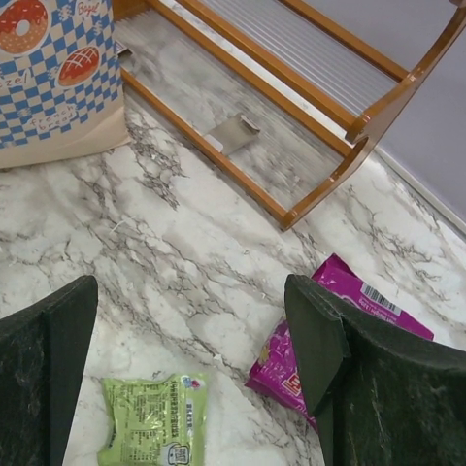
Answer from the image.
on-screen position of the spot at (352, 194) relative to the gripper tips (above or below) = Above
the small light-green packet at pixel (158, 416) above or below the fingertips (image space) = Below
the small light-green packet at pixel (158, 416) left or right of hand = Left
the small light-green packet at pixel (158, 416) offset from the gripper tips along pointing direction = 1.3 cm
